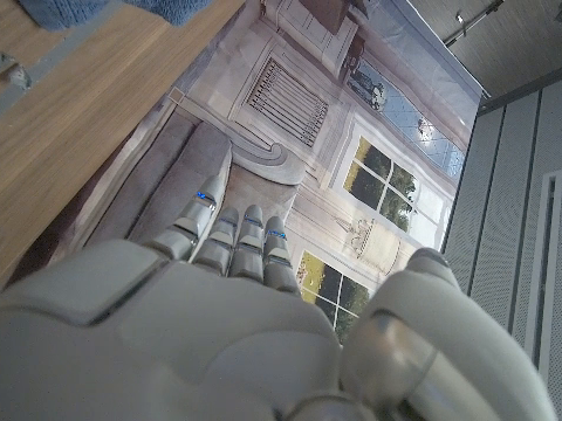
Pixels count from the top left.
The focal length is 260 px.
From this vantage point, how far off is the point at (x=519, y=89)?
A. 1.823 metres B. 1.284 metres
A

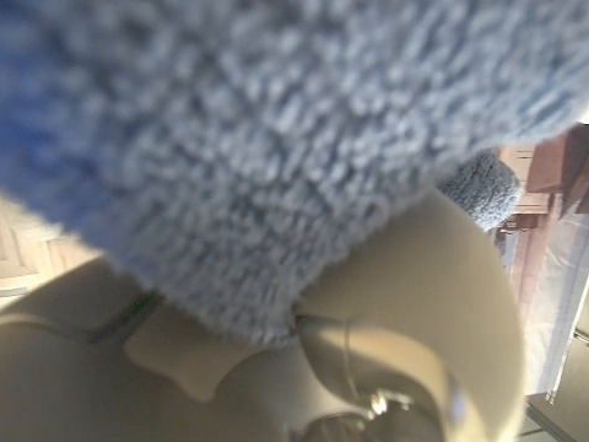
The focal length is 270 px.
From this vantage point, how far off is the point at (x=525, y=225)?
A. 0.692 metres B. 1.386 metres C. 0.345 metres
A

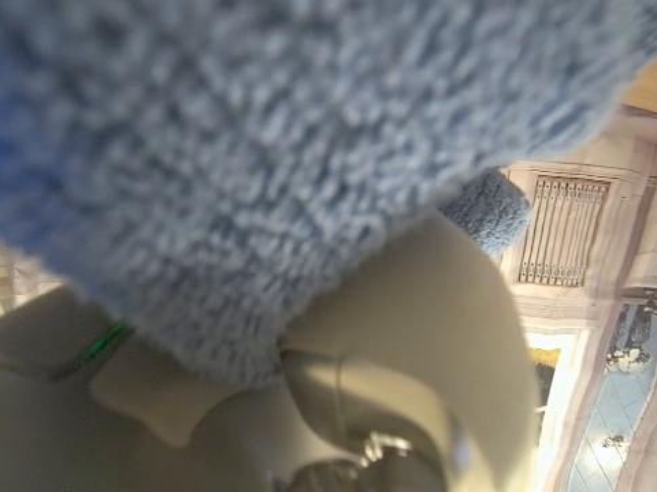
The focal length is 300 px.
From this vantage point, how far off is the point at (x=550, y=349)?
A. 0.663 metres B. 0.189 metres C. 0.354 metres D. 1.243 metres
A

